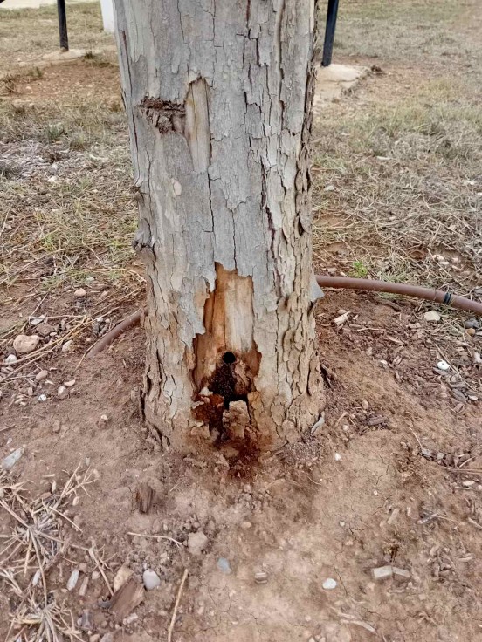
What's the additional depth of the fallen bark piece located at x=127, y=598 compared with the surface at x=247, y=47 (millimeters)?

139

What is the depth value of the twig located at x=156, y=537 (millimeters)?

967

Which is the more faraway one, the surface at x=129, y=12 or the surface at x=385, y=446?

surface at x=385, y=446

Distance from the surface at x=247, y=47 to the fallen bark piece located at x=127, y=598 (millimeters)?

664

please estimate depth for the surface at x=15, y=527
Use millimeters.

988

